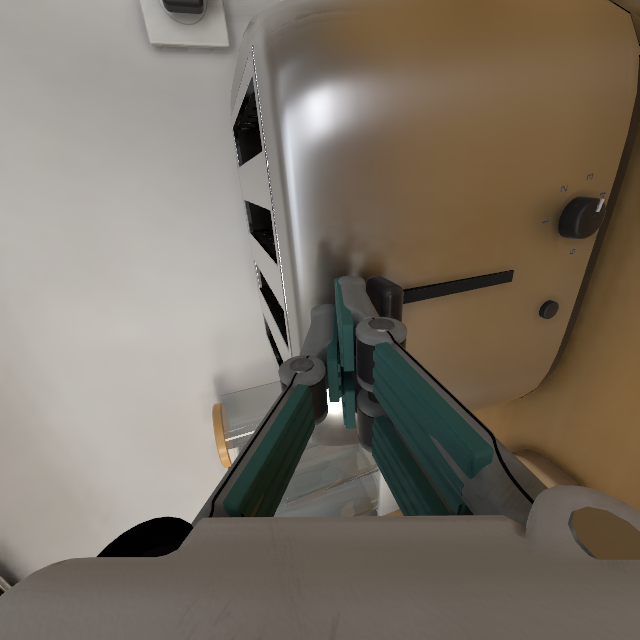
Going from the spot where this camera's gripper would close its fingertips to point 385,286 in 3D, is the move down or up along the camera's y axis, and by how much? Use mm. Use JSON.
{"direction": "up", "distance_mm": 22}

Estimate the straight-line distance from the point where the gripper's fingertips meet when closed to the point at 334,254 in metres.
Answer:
0.043

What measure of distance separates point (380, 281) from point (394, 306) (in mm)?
14

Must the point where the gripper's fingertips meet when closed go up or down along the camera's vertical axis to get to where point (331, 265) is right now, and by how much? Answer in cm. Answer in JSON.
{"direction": "up", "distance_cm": 3.5}

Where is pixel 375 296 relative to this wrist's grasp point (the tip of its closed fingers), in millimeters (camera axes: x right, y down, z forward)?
(17, -18, 7)

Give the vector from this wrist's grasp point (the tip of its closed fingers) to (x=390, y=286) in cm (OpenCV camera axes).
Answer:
(2.3, -2.2, 0.1)

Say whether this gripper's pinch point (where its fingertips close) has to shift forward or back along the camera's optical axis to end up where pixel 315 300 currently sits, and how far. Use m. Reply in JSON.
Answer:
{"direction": "forward", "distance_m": 0.027}

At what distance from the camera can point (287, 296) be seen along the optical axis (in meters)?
0.174

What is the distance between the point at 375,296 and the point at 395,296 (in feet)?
0.034

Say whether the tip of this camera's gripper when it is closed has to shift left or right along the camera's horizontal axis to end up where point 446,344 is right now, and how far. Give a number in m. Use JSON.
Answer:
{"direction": "right", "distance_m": 0.072}

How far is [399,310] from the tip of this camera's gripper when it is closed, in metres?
0.030

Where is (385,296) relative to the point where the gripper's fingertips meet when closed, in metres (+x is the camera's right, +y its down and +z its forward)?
(0.020, -0.018, 0.000)

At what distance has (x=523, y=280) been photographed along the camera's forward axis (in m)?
0.187

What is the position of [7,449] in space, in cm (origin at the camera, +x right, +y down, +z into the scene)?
(-46.4, 19.2, 44.1)

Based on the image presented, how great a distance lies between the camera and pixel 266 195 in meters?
0.169

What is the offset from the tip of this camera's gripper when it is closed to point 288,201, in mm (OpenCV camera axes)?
(-23, -62, 7)

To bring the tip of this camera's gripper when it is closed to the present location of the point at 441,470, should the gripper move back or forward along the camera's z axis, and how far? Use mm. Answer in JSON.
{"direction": "back", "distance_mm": 72}

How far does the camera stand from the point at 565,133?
0.156m

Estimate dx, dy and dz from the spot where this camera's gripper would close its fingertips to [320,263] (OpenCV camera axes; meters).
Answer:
(-0.008, -0.035, 0.018)
